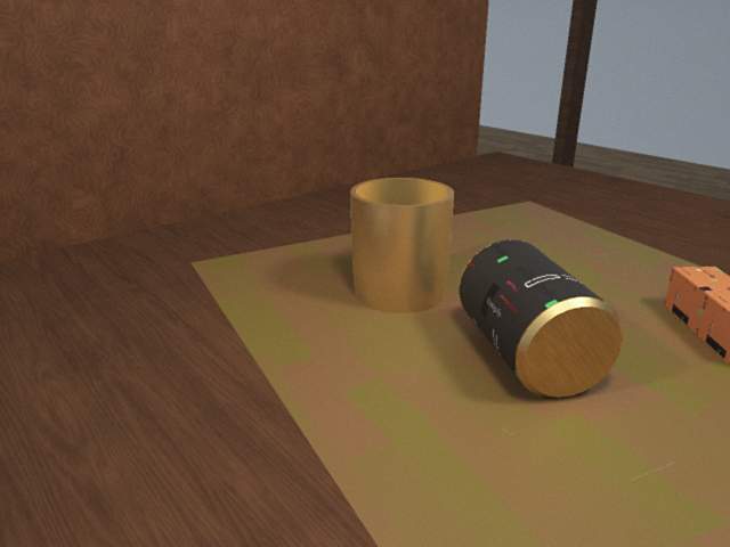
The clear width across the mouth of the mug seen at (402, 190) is 0.078 metres.
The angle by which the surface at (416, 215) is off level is 90°.
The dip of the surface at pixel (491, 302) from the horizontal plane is 69°.
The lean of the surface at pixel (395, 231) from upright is 0°.
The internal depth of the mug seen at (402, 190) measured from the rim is 0.088 metres.
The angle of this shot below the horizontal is 24°.
